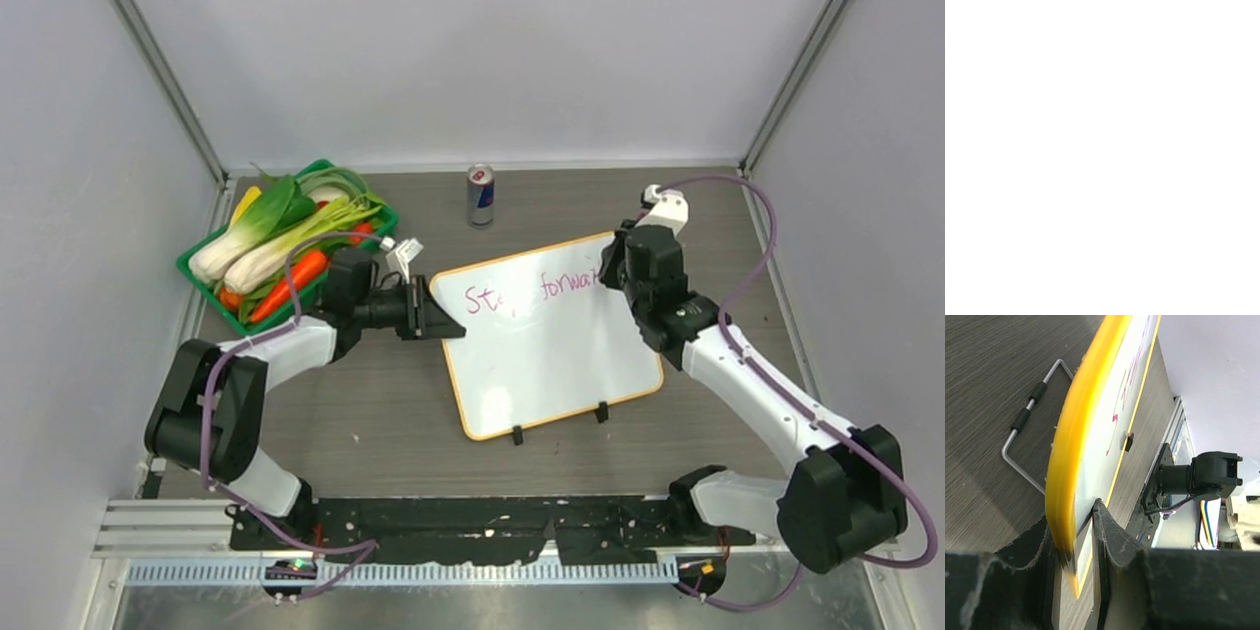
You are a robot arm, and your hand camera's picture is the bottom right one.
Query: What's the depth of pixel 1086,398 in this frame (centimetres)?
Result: 7.5 centimetres.
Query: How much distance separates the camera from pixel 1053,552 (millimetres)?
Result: 83 millimetres.
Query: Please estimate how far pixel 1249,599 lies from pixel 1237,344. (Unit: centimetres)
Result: 72.9 centimetres.
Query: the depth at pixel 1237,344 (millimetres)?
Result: 623 millimetres.
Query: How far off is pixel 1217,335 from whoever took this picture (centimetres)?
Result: 62.3 centimetres.
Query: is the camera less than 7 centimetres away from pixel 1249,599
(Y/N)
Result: Y.
